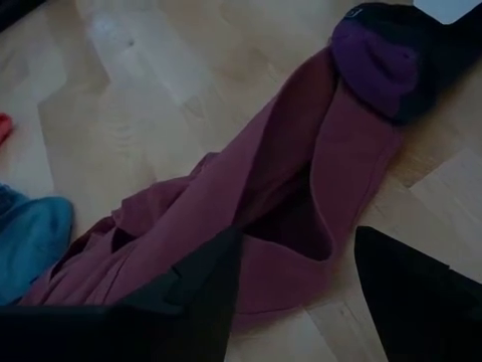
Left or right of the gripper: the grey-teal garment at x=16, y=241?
Aligning the TCP with the grey-teal garment at x=16, y=241 requires a shift to the left.
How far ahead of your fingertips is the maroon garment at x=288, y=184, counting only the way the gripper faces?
The forward offset of the maroon garment at x=288, y=184 from the gripper's fingertips along the gripper's pointing direction is 6.8 cm.
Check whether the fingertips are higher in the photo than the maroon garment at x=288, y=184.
No.
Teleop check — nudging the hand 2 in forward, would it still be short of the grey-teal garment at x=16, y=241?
yes
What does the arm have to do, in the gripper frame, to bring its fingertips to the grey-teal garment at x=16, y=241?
The hand-frame displacement from the fingertips to the grey-teal garment at x=16, y=241 is 19.7 cm to the left, 7.0 cm down and 11.4 cm forward.
